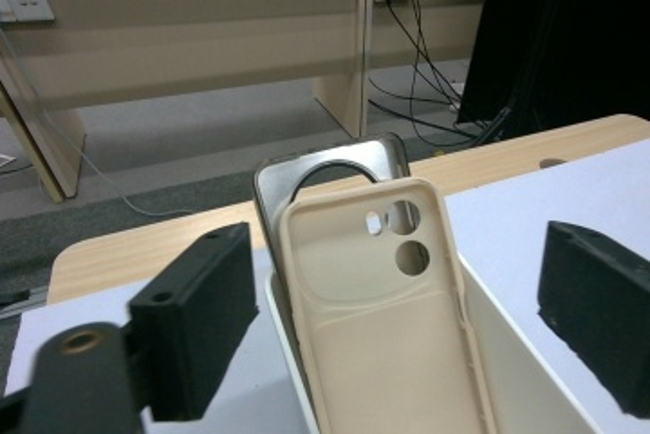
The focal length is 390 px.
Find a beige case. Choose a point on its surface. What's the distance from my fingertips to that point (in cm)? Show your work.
Where the fingertips would meet: at (399, 243), depth: about 11.4 cm
Beige case: at (387, 335), depth: about 19.0 cm
Ahead = object depth - fingertip depth = 19.0 - 11.4 = 7.6 cm
Right of the fingertips: about 0.1 cm
Down from the fingertips: about 5.0 cm
Distance = sqrt(ahead^2 + right^2 + down^2) = sqrt(7.6^2 + 0.1^2 + 5.0^2) = 9.1 cm
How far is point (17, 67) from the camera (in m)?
1.209
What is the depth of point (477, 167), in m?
0.487
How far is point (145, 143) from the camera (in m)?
1.824
